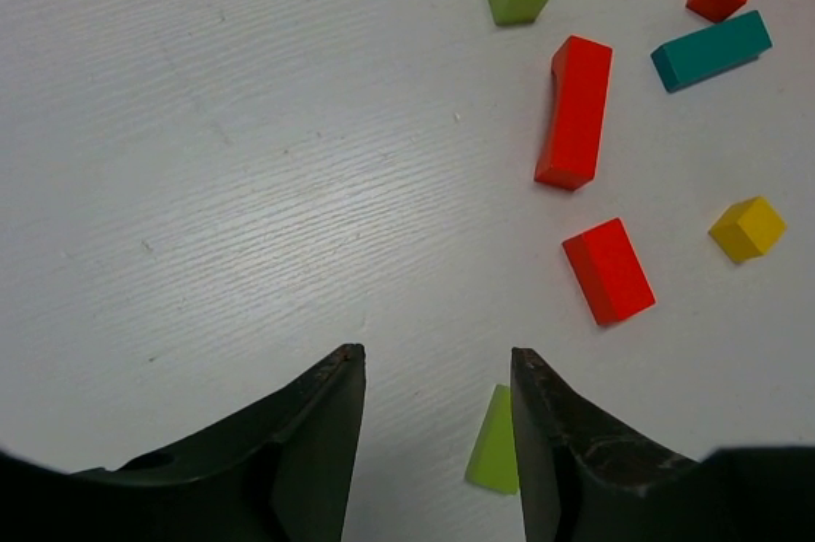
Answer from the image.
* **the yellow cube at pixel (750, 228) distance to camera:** 31.8cm
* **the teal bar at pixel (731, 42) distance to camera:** 33.9cm
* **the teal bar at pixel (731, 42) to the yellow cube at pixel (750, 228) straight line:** 11.6cm
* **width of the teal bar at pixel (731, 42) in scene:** 2.7cm
